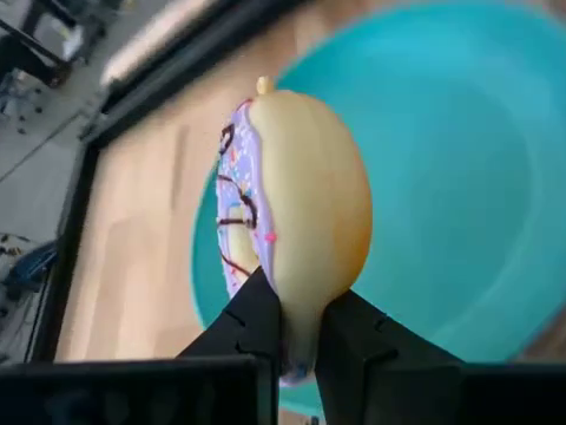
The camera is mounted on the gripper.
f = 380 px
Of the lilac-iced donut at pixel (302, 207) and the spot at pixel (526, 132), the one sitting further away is the spot at pixel (526, 132).
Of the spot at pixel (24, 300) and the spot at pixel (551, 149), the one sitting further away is the spot at pixel (24, 300).
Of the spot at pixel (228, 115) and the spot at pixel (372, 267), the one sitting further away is the spot at pixel (228, 115).
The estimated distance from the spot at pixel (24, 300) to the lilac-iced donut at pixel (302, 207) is 3105 millimeters.
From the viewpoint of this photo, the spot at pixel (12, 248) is 2900 millimeters away.
